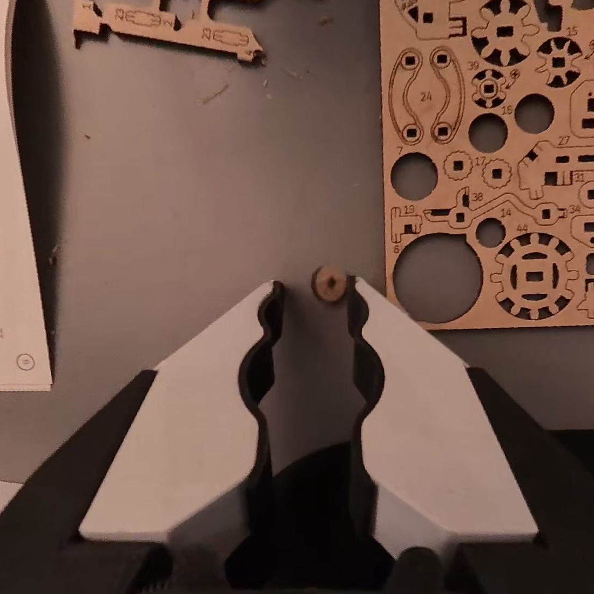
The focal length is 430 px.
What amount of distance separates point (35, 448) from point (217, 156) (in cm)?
12.7

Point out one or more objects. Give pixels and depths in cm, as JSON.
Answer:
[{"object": "small round wooden washer", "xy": [329, 284], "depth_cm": 15.4}]

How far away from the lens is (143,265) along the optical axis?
0.161 m

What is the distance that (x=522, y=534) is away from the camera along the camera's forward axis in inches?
2.35

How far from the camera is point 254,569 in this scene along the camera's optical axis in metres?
0.146

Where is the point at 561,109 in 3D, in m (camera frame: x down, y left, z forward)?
(-0.062, -0.090, 0.147)

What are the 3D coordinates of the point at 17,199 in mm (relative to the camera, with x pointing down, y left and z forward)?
(-32, 94, 155)

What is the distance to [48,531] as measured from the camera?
64mm

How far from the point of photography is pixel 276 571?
14.3cm

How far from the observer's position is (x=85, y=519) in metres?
0.065

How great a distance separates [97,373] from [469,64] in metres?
0.170

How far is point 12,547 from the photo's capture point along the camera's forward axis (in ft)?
0.204

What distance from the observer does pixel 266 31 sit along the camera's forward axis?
0.159 m
